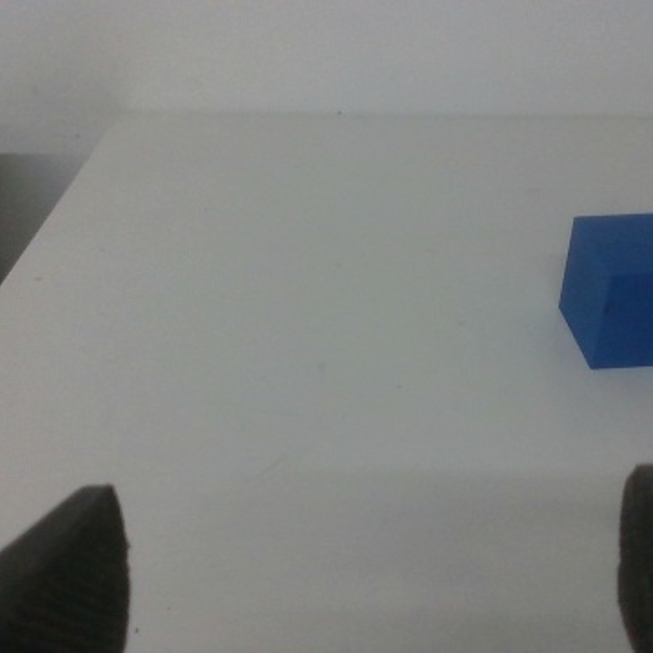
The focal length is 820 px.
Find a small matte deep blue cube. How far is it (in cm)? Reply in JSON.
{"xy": [646, 271], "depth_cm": 33.7}
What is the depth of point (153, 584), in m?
0.275
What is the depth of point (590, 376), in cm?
36.4
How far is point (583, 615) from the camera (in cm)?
26.3
